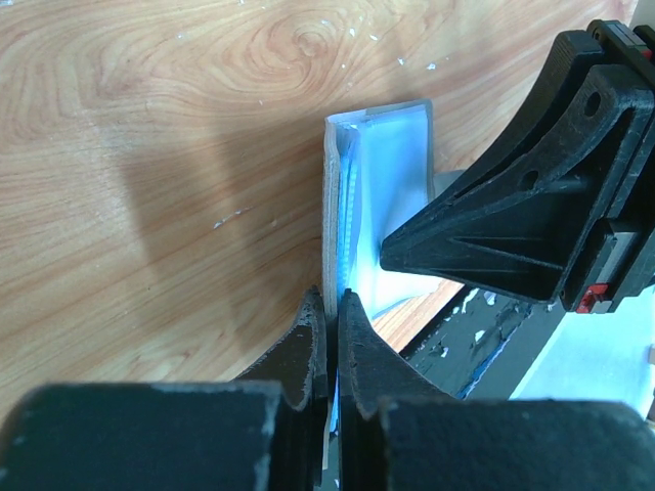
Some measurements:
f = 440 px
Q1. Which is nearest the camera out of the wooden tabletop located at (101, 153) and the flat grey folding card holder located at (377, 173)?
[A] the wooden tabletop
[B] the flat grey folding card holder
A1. A

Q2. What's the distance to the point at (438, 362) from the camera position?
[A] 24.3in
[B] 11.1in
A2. B

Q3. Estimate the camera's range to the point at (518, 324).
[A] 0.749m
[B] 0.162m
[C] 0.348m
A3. C

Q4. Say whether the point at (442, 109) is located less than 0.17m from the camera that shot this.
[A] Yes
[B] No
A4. B

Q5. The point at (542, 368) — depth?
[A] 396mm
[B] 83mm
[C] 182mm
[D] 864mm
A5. A

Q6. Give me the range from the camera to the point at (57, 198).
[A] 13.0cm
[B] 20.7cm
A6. A

